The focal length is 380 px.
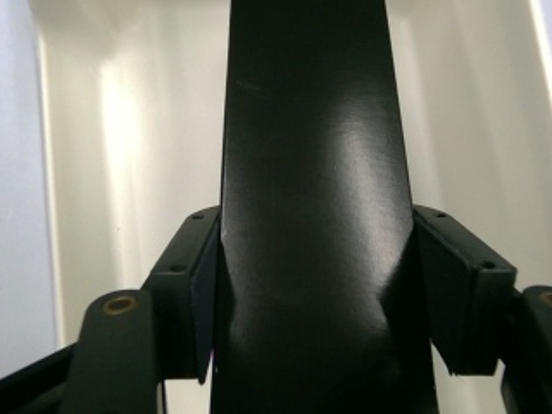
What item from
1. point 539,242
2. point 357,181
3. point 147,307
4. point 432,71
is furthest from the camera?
point 432,71

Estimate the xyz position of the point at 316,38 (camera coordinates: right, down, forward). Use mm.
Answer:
(11, -47, 104)

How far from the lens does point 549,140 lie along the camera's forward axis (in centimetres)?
14.5

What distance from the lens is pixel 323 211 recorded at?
88mm

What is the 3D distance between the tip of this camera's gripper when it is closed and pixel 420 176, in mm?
128

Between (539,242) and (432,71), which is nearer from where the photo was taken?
(539,242)

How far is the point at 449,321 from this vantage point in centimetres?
7.4

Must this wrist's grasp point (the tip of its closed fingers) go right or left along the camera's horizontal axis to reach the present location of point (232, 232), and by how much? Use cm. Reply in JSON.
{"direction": "left", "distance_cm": 2.1}

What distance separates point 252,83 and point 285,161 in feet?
0.076

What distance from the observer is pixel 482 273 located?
6.6cm

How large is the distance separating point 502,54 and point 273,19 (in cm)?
11.6

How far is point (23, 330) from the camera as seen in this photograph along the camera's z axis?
182 mm

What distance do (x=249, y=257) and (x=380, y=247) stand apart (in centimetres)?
3.0

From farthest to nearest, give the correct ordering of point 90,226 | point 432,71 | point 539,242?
point 432,71 → point 90,226 → point 539,242

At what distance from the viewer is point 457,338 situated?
0.071 m

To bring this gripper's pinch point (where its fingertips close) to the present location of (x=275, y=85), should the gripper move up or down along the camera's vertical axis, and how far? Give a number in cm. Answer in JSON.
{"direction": "up", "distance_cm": 3.8}

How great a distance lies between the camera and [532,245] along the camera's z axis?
15.6 centimetres

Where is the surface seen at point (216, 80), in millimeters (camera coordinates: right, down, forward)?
(-33, -70, 207)

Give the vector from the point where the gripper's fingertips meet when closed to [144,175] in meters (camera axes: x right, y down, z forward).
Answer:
(-0.080, -0.023, 0.085)

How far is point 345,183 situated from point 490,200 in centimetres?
12.1

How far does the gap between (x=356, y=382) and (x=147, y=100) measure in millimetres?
177

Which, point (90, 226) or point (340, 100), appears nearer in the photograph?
point (340, 100)

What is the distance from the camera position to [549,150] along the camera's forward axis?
0.145 metres

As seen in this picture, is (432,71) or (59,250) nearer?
(59,250)

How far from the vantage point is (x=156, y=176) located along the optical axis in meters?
0.198

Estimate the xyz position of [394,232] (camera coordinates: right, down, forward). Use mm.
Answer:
(28, 6, 88)

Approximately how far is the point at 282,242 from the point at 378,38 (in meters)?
0.066
